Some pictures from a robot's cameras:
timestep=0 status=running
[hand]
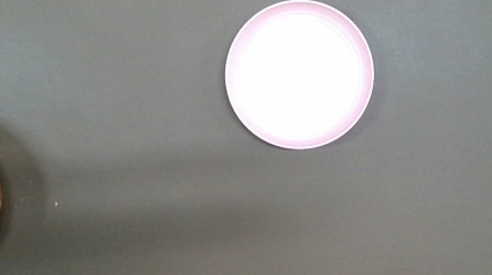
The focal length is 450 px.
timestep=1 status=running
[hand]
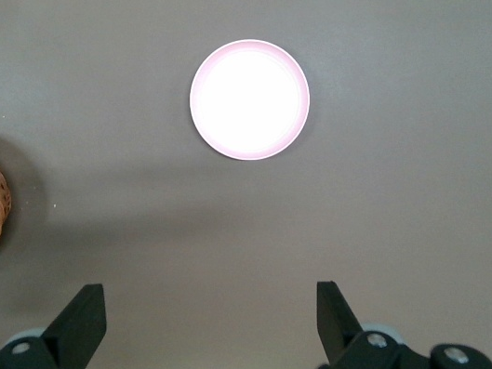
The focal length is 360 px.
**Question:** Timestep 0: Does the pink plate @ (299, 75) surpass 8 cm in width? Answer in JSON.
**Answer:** {"answer": true}

